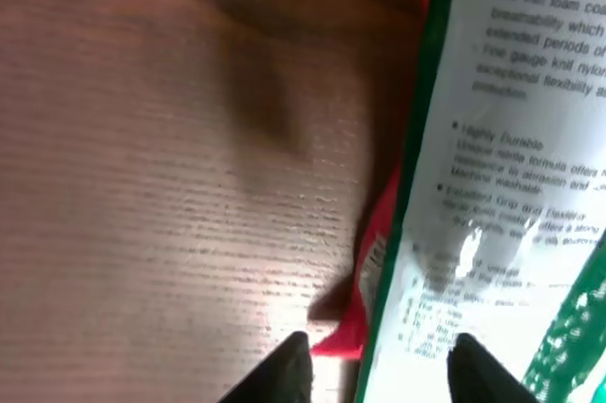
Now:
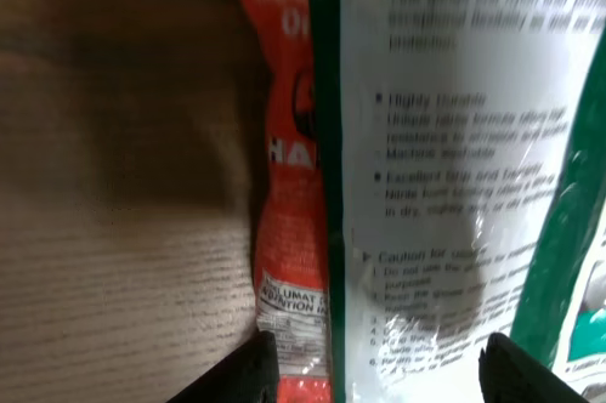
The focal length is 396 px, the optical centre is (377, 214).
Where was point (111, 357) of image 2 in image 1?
[231, 280]
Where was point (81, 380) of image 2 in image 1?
[204, 293]
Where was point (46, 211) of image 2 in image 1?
[223, 148]
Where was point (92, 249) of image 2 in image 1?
[246, 187]
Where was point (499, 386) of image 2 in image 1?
on the gripper
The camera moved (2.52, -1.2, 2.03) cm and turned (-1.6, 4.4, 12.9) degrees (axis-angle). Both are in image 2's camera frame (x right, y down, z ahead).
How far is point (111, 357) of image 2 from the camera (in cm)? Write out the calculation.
In image 1: (231, 280)
Lens distortion: small
Without the rotation = (231, 280) rotated by (1.6, -4.4, -12.9) degrees = (214, 306)
Shift in x = 214 - 111 = 103 px
Pixels from centre = 214 - 377 = -163 px
Depth = (focal length * move right - pixels from centre * move ahead) / shift = (396 * 2.52 - (-163) * 2.03) / 103 = (997.92 - (-330.89)) / 103 = 1328.81 / 103 = 12.9 cm
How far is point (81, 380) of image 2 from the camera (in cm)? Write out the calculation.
In image 1: (204, 293)
Lens distortion: small
Without the rotation = (204, 293) rotated by (1.6, -4.4, -12.9) degrees = (190, 325)
Shift in x = 190 - 81 = 109 px
Pixels from centre = 190 - 377 = -187 px
Depth = (focal length * move right - pixels from centre * move ahead) / shift = (396 * 2.52 - (-187) * 2.03) / 109 = (997.92 - (-379.61)) / 109 = 1377.53 / 109 = 12.6 cm
